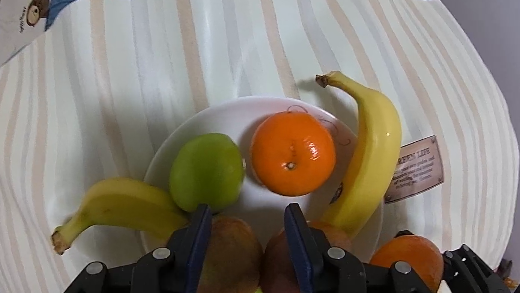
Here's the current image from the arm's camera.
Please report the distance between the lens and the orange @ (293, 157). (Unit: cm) About 14.1 cm.
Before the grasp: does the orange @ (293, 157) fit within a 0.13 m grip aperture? Yes.
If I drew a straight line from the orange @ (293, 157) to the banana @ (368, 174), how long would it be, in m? About 0.053 m.
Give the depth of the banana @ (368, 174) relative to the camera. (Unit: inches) About 5.4 in.
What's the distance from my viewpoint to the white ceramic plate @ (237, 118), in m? About 0.169 m.
